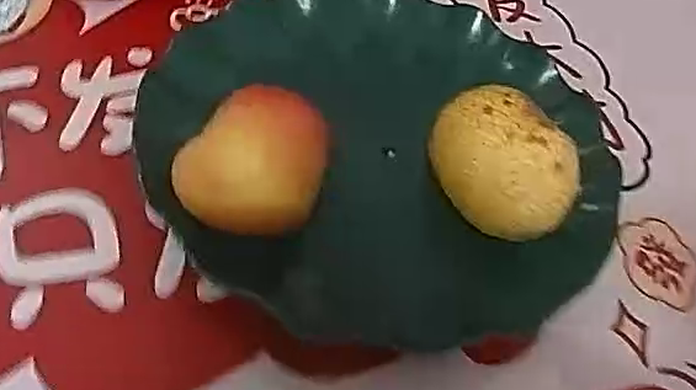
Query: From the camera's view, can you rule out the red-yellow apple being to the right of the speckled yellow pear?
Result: yes
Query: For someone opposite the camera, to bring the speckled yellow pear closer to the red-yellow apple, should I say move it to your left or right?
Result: right
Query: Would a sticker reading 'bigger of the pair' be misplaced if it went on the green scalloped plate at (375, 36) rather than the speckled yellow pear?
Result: no
